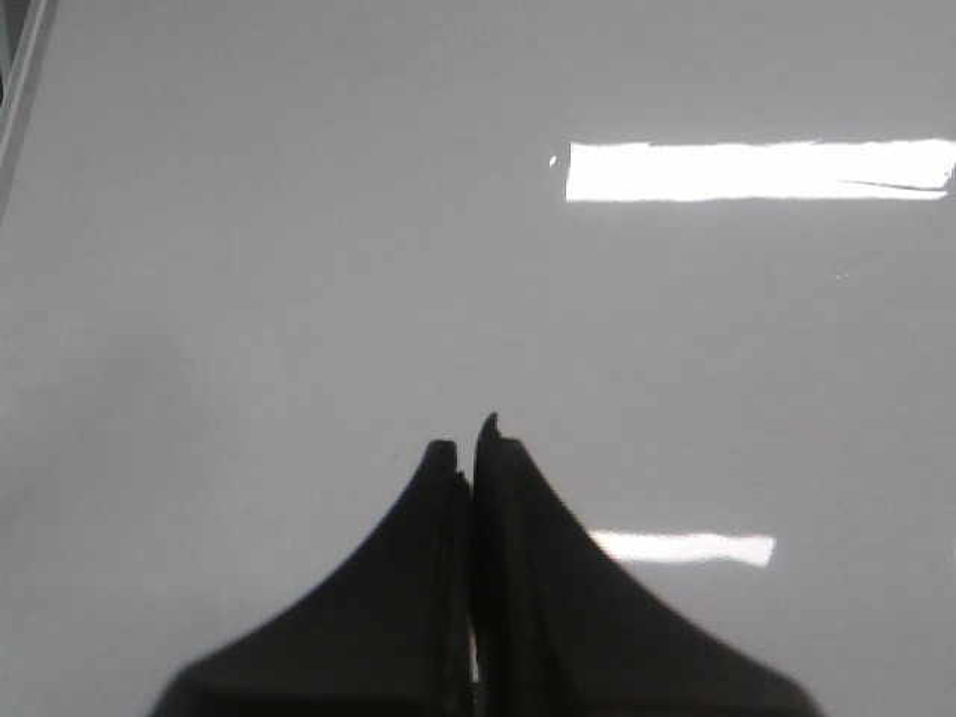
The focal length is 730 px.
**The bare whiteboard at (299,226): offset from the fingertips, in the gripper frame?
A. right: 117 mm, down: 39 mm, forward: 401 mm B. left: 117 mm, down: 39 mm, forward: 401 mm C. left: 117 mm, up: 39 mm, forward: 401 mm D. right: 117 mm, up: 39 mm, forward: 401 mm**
B

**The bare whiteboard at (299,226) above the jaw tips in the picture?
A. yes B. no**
A

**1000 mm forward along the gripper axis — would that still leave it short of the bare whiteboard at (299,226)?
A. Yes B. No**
B

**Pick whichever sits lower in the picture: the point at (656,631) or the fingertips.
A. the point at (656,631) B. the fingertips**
A

